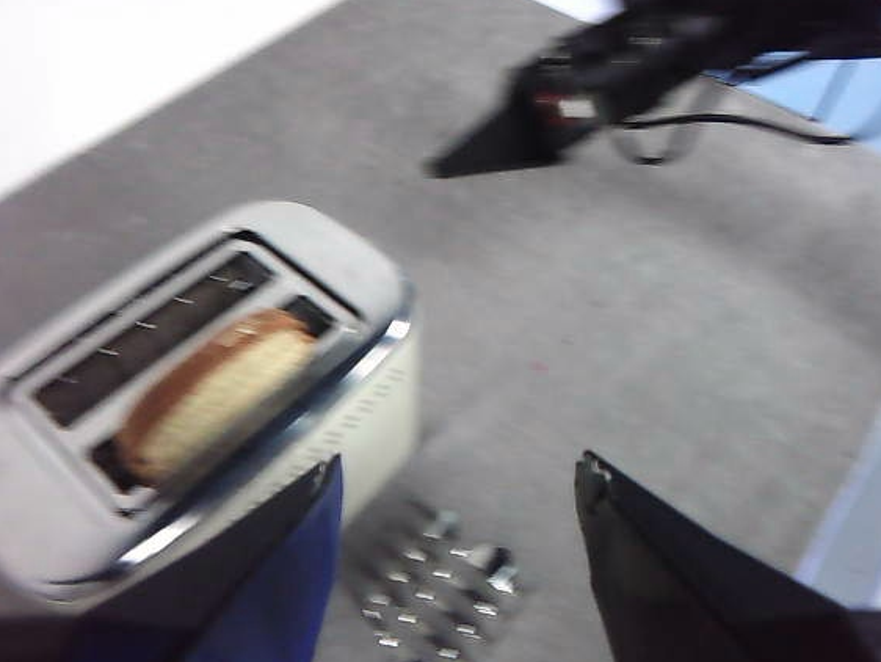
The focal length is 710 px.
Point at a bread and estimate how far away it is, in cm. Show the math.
Pixel: (262, 352)
Opposite edges: (125, 467), (297, 318)
Size in pixels = √((297 - 125)² + (467 - 318)²) = 228 px
Actual size ≈ 11.2 cm
Distance from the camera = focal length × actual size / size in pixels = 710 × 11.2 / 228 = 34.9 cm
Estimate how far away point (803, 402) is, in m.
0.597
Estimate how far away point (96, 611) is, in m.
0.076
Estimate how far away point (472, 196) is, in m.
0.736
